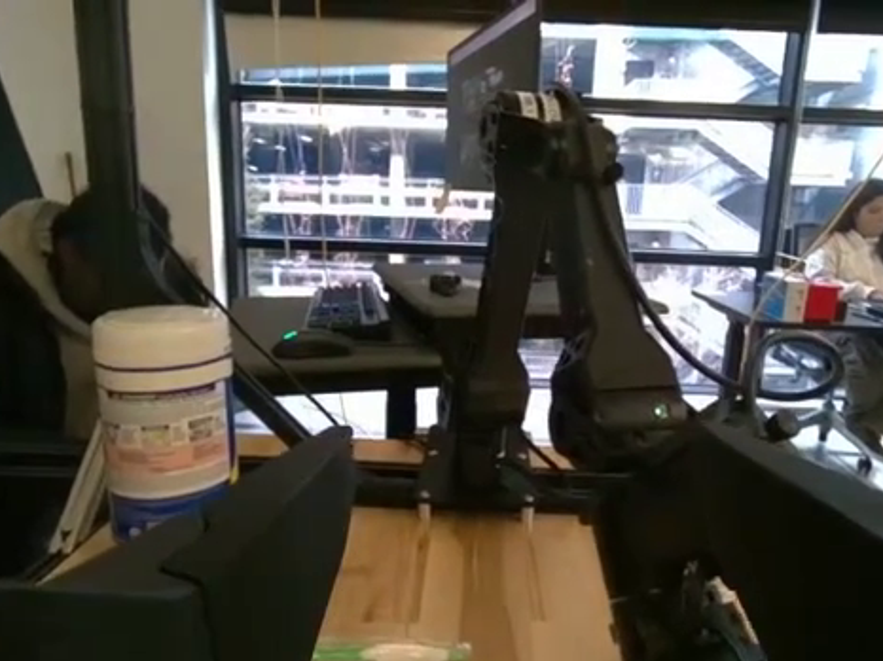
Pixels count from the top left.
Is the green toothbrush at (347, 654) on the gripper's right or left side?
left
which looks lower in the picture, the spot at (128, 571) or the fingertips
the spot at (128, 571)
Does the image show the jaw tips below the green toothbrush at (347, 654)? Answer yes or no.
no
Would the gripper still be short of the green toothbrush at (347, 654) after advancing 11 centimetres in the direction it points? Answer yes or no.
yes
